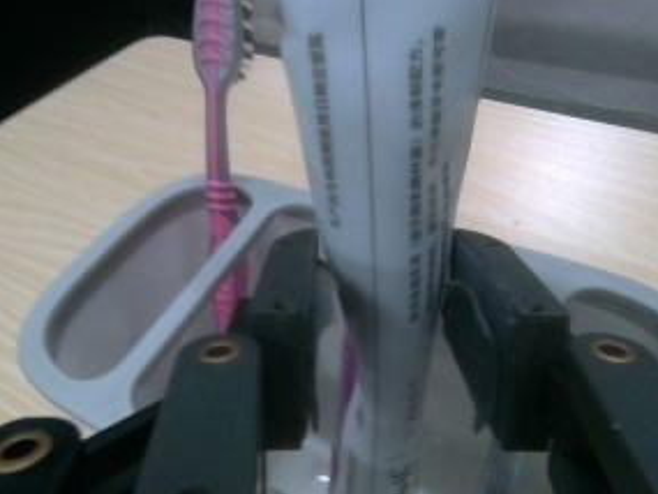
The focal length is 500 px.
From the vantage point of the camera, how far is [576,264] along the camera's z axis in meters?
0.111

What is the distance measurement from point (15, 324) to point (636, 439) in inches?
11.53

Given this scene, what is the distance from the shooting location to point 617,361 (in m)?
0.066

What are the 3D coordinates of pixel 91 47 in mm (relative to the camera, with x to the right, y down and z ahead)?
(-493, -415, 1036)

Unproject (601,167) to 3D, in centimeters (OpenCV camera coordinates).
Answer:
(16.6, -4.8, 30.0)

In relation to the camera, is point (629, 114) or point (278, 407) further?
point (629, 114)

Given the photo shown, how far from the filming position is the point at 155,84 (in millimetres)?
429

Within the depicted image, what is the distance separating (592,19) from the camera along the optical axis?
5.773ft

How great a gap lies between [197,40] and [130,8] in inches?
47.42

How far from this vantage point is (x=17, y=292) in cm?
28.3

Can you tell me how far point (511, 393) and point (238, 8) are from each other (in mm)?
111

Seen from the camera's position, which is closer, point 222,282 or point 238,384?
point 238,384

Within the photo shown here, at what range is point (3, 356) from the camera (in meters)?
0.255

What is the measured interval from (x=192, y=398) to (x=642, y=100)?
1.698 m

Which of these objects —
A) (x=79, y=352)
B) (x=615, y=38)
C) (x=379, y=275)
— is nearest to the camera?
(x=379, y=275)

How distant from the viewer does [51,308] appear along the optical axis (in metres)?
0.124

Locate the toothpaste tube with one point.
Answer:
[386, 141]

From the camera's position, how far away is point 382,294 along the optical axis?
0.279ft
